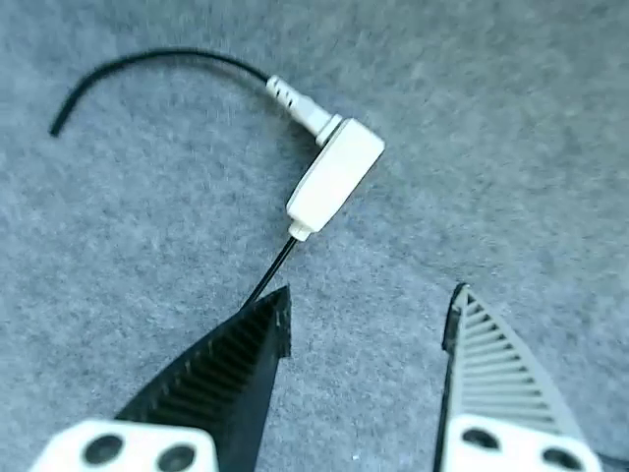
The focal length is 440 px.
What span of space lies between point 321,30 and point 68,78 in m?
0.128

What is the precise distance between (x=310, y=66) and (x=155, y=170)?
0.092 meters

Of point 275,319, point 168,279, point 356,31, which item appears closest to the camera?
point 275,319

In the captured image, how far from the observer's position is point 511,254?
0.711 ft

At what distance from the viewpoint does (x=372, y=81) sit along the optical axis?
0.210 metres

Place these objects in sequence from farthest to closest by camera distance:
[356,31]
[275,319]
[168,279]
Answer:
1. [168,279]
2. [356,31]
3. [275,319]

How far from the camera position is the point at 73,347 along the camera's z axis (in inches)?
9.53

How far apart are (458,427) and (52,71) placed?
241 mm

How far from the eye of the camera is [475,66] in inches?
8.11

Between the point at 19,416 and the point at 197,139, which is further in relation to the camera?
the point at 19,416

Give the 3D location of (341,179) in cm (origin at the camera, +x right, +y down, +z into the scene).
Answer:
(1.2, -2.4, 18.9)

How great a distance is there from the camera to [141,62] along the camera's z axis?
21.7cm

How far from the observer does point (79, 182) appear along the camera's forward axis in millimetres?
229

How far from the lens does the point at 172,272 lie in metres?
0.232

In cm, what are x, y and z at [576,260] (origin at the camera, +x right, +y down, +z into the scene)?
(12.7, 1.1, 21.5)

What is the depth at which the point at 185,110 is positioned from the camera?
0.719 ft

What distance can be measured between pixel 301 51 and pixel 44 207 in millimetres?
154

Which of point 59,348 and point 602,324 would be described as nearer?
point 602,324

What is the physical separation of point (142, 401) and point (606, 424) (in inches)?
9.36

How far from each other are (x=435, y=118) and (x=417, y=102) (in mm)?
12

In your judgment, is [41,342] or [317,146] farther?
[41,342]

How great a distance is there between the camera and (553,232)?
0.701 feet

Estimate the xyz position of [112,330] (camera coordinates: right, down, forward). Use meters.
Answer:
(-0.108, 0.050, 0.239)
